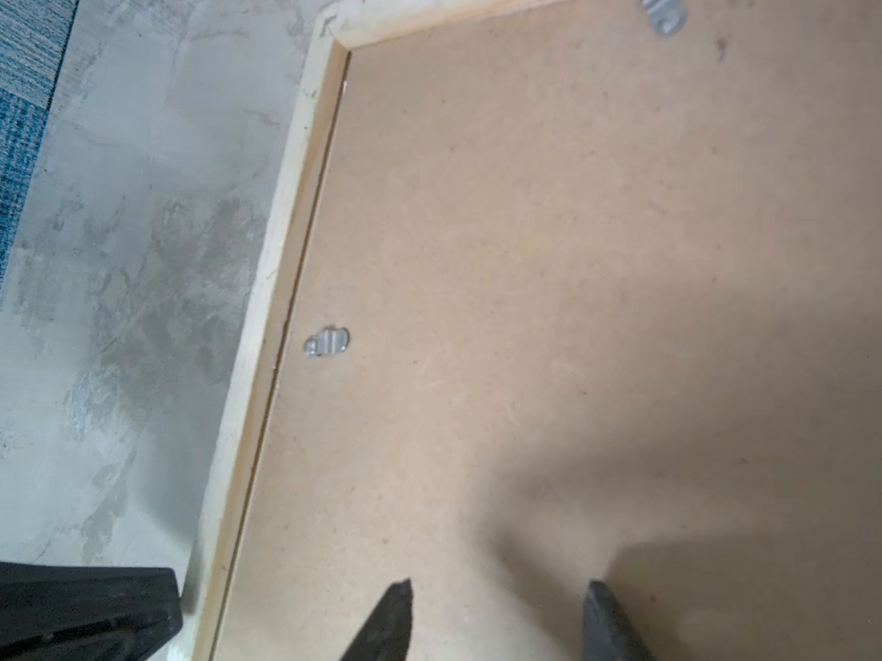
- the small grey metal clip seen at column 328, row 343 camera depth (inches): 6.3
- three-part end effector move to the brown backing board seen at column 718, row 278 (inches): 2.0 to the right; 2.3 up; 1.4 forward
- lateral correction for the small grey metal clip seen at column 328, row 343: left
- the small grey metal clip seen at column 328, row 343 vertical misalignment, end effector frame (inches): 0.9 up
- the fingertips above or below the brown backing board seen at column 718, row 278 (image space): below
